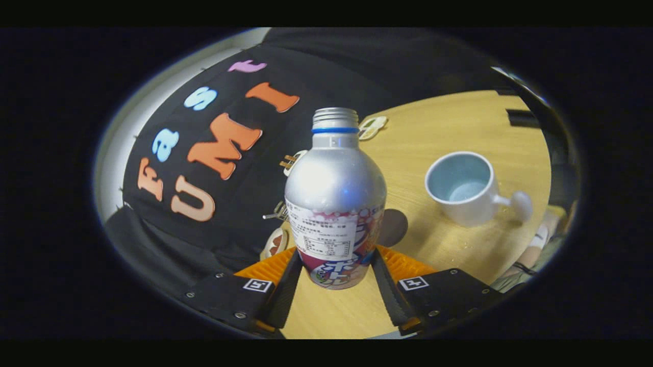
Give a pixel on a dark round coaster, and its distance along the optical axis in centimetres. Format: JSON Answer: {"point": [396, 227], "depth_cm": 24}
Where in the image can you see a white cup? Format: JSON Answer: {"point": [461, 190]}
Compute the depth of the silver metal bottle in camera coordinates. Answer in centimetres. No need to be exact. Format: JSON Answer: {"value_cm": 8}
